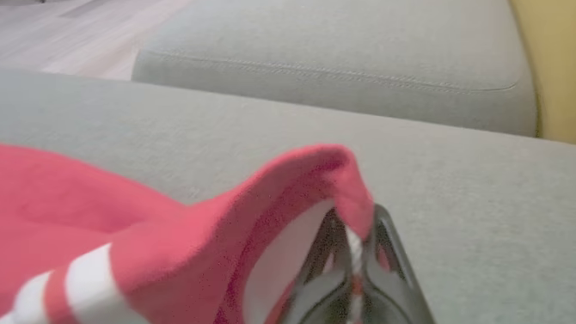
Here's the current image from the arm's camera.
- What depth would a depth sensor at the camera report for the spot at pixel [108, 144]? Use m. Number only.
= 0.334
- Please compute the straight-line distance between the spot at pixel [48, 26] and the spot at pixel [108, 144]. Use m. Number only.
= 1.650
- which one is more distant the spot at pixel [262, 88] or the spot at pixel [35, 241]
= spot at pixel [262, 88]
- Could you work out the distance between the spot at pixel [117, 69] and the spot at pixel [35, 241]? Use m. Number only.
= 1.270
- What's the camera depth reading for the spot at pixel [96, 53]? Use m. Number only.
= 1.486
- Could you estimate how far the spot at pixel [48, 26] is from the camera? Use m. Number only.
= 1.721
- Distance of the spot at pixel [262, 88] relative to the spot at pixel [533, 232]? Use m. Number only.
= 0.398
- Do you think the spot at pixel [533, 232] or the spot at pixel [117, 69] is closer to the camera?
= spot at pixel [533, 232]
